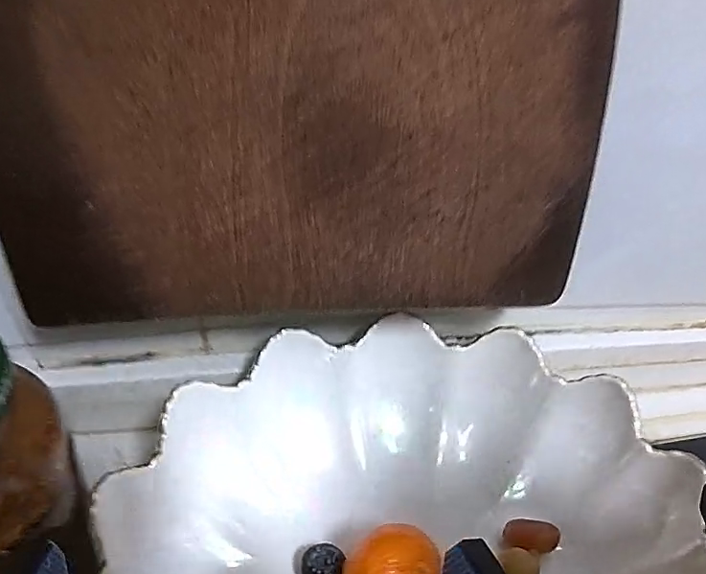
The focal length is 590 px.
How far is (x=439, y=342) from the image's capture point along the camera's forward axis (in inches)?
12.48

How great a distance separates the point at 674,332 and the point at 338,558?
0.27 metres

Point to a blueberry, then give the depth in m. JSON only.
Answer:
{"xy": [322, 564], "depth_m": 0.249}

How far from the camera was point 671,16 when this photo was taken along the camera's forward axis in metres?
0.24

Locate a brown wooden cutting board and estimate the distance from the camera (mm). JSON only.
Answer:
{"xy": [261, 25], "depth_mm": 201}

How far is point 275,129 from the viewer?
226 millimetres

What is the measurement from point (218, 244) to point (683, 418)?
0.33m

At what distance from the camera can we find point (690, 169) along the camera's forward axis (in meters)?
0.30

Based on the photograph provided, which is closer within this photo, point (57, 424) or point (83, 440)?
point (57, 424)

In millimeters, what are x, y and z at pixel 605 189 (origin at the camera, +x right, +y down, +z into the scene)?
(138, -57, 299)

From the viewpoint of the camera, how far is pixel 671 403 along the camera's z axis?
37.0 centimetres

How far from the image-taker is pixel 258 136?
226 millimetres

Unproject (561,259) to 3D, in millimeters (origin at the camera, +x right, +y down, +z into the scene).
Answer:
(102, -16, 276)

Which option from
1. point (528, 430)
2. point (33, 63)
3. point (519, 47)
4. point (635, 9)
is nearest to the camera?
point (33, 63)

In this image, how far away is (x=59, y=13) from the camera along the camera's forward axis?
0.18 meters

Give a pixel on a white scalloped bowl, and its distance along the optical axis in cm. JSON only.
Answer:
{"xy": [452, 430], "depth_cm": 31.5}

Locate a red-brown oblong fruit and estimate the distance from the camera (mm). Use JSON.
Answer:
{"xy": [531, 533], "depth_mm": 262}

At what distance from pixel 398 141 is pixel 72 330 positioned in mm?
206

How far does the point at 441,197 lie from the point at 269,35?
98 millimetres

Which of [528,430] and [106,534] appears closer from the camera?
[106,534]

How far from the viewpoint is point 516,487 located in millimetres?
297
